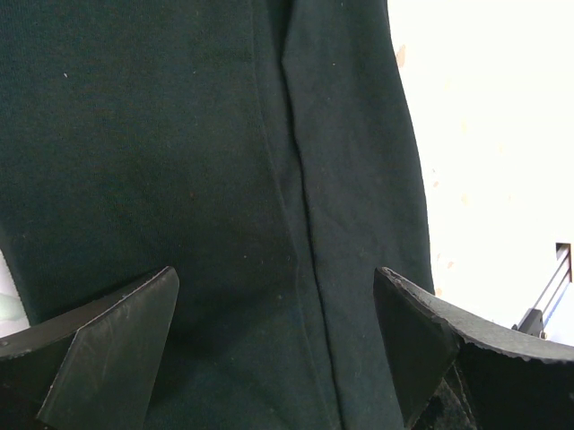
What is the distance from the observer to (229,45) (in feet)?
0.522

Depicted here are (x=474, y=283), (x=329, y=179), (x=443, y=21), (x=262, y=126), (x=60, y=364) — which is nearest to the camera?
(x=60, y=364)

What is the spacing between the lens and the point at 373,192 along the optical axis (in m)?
0.232

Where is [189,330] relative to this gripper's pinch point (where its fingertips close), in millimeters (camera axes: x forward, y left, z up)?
(8, 38, -26)

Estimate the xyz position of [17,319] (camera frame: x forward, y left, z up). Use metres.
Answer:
(0.118, 0.094, -0.035)

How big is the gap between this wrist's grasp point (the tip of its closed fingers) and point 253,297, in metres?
0.031

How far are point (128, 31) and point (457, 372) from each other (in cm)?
15.7

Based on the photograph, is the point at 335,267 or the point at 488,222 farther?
the point at 488,222

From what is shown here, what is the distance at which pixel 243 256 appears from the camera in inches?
6.52

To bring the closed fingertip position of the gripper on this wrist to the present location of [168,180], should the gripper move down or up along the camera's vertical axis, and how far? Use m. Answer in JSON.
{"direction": "up", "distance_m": 0.040}

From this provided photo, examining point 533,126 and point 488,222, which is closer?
point 488,222

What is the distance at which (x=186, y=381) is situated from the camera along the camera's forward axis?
0.157m

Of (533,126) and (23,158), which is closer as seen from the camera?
(23,158)

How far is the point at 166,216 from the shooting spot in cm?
14.5

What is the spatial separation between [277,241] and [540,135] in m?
0.500

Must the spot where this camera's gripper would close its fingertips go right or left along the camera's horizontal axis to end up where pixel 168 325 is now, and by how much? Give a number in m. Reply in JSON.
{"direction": "left", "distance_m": 0.041}

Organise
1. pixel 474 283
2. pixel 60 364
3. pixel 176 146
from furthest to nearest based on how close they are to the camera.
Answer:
pixel 474 283, pixel 176 146, pixel 60 364

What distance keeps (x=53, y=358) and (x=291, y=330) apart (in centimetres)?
13.3

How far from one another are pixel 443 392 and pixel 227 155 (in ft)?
0.401

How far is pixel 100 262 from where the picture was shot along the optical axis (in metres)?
0.131

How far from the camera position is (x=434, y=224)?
30.2 cm

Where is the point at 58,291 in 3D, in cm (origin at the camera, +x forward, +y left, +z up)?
(12.4, 8.4, -2.6)

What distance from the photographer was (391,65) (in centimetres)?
22.2

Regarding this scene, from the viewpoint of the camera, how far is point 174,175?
14.5 cm

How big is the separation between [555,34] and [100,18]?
0.637 meters

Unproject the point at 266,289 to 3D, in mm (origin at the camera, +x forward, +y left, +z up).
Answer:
(178, 13, -36)

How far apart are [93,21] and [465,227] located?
33.6cm
